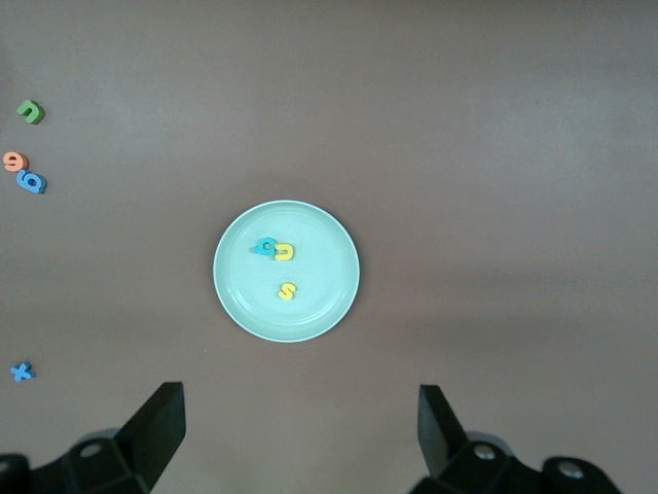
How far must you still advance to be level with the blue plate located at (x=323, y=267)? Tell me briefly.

Estimated 39.8 cm.

